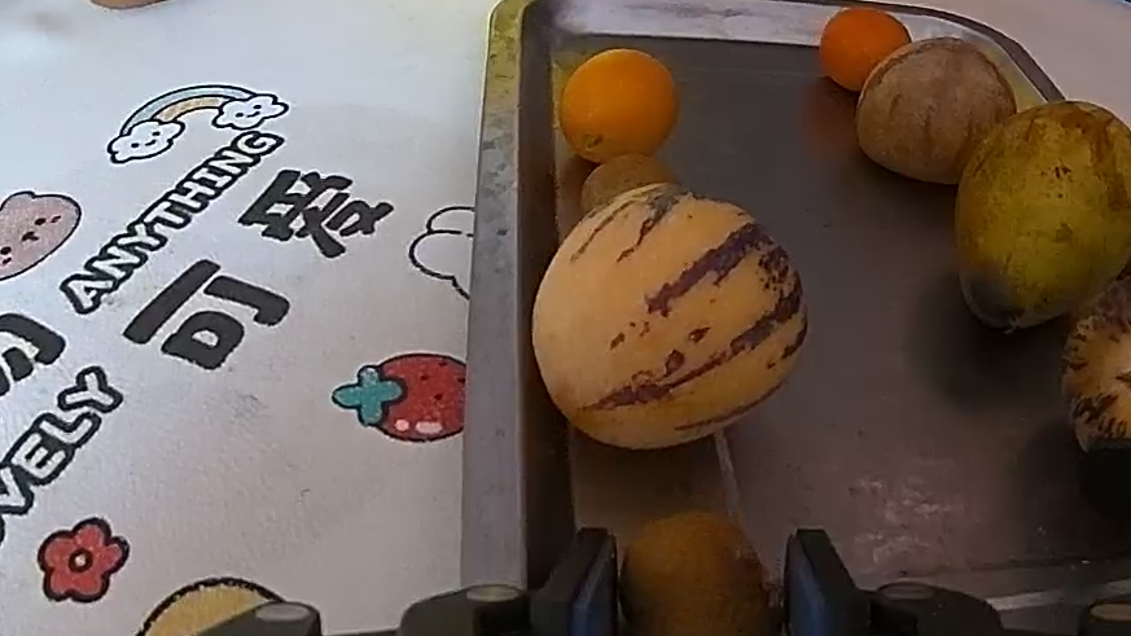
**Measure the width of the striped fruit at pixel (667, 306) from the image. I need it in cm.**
5.1 centimeters.

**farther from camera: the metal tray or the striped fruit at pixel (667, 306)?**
The metal tray.

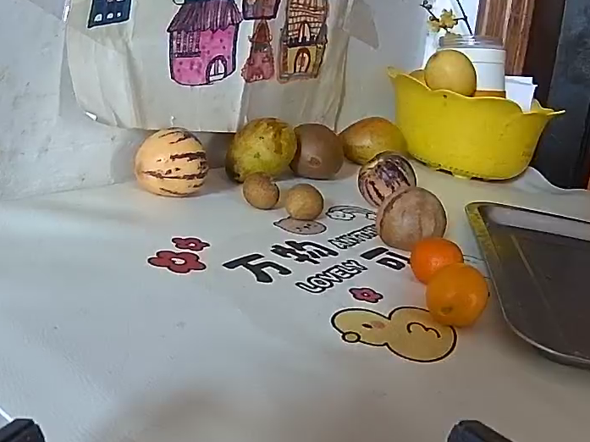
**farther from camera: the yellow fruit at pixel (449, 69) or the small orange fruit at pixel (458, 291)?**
The yellow fruit.

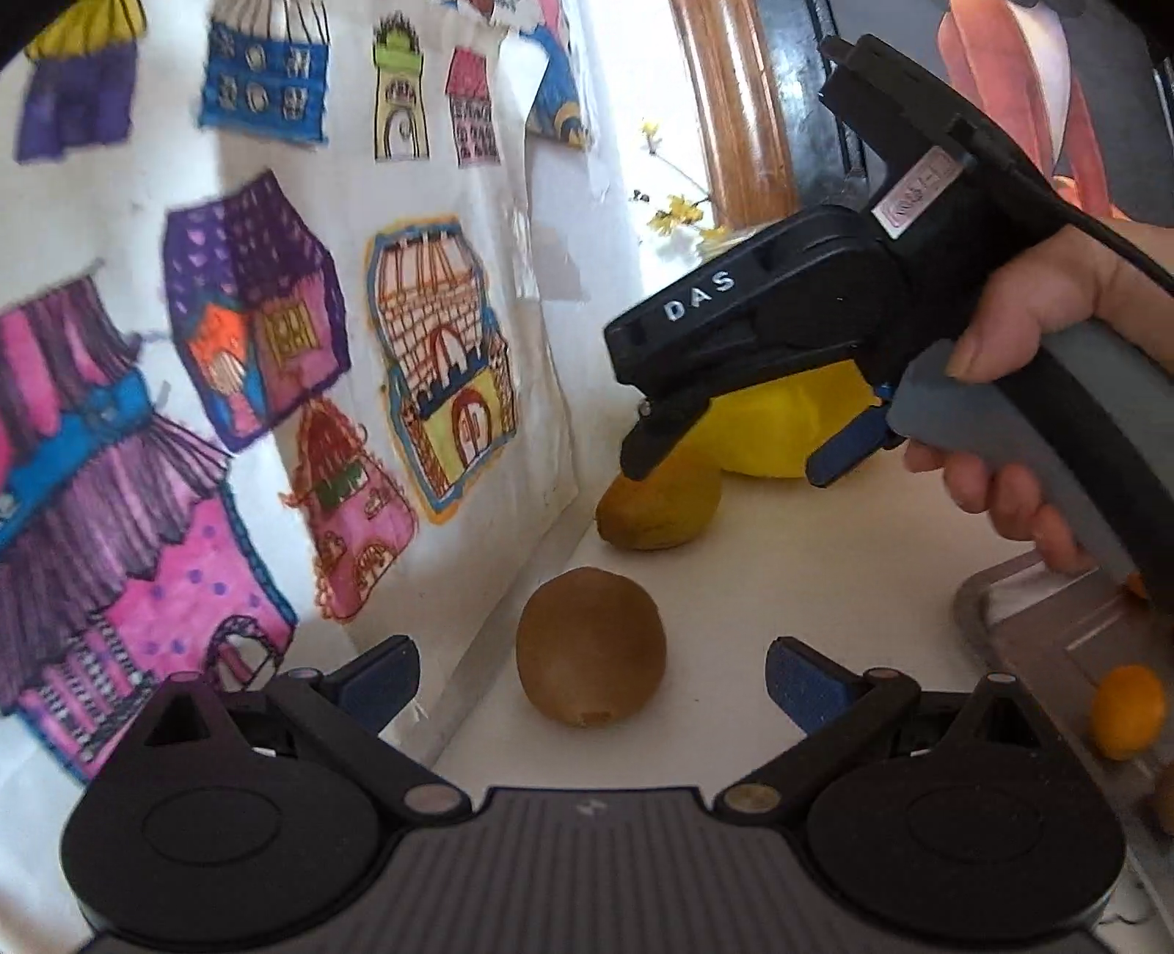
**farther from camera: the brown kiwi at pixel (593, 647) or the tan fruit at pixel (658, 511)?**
The tan fruit.

